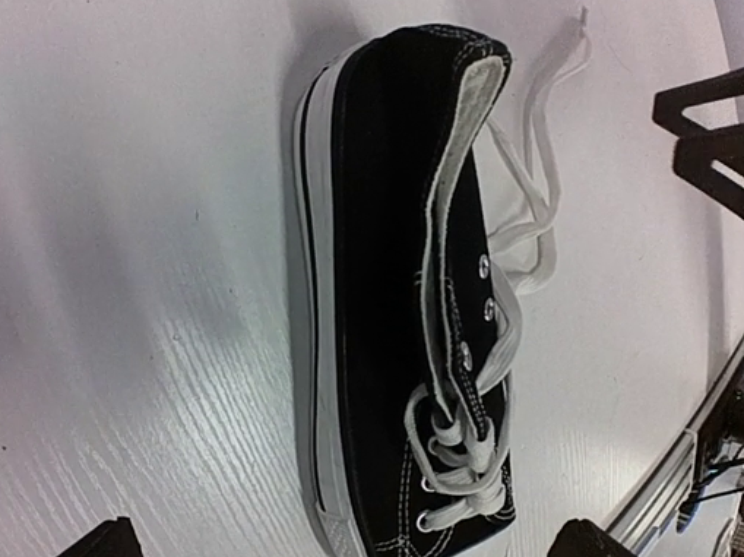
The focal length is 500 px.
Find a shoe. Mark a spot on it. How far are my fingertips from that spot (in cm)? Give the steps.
Where the fingertips would meet: at (353, 551), depth ~ 9.4 cm
Shoe: at (414, 307), depth ~ 15.0 cm
Forward = object depth - fingertip depth = 15.0 - 9.4 = 5.6 cm
Right of the fingertips ~ 1.9 cm
Down from the fingertips ~ -4.9 cm
Straight-line distance = sqrt(forward**2 + right**2 + down**2) = sqrt(5.6**2 + 1.9**2 + (-4.9)**2) = 7.7 cm
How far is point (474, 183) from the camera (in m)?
0.175
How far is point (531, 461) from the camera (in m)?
0.274
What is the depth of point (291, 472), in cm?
18.8
